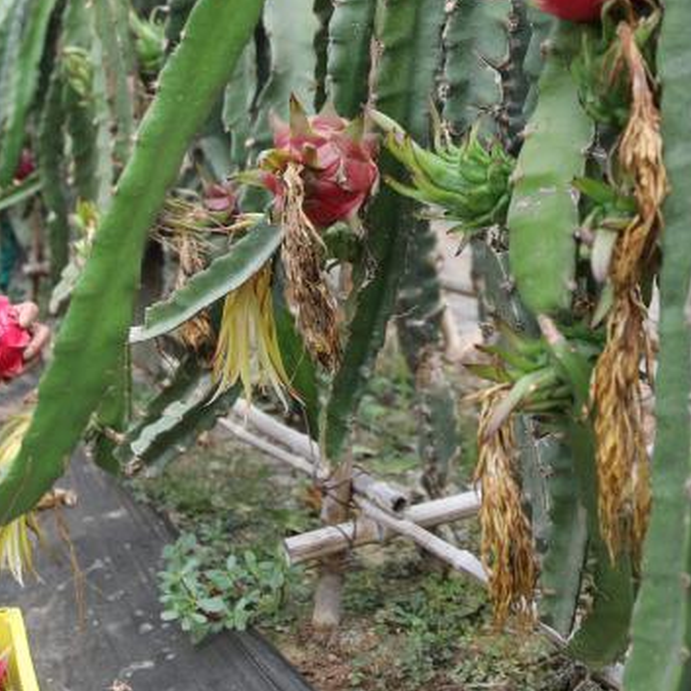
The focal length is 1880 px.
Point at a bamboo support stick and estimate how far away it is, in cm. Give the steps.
Pixel: (376, 531)
Opposite edges: (286, 552), (478, 502)
Span in the image = √((478 - 286)² + (552 - 502)²) = 198 px
Real span ≈ 23.3 cm
Depth = focal length × real span / span in the image = 1880 × 23.3 / 198 = 221.2 cm
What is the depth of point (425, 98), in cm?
156.8
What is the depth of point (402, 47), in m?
1.586
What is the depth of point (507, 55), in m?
1.533
